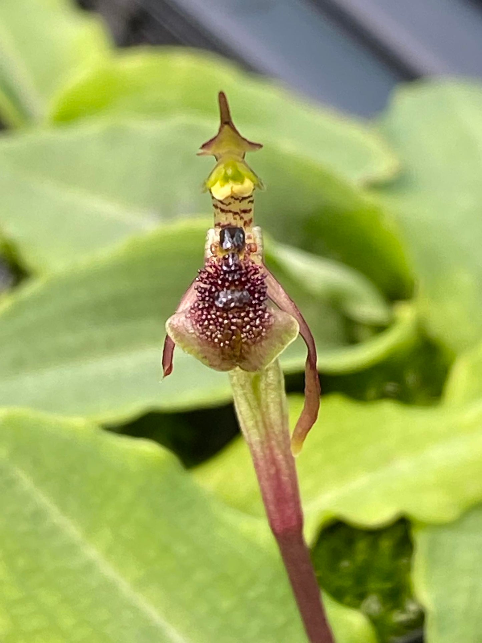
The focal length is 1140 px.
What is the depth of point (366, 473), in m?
0.119
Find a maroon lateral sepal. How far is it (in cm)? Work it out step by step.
Pixel: (309, 364)
Edges: (267, 268), (299, 452)
Apparent size = √((299 - 267)² + (452 - 268)²) = 187 px
Real size ≈ 1.5 cm
Depth = focal length × real size / apparent size = 1140 × 1.5 / 187 = 9.1 cm
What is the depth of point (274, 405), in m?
0.089
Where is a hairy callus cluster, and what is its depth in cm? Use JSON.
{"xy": [231, 303], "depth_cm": 8.5}
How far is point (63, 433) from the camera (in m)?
0.107
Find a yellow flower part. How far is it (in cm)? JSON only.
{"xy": [232, 179], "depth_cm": 8.8}
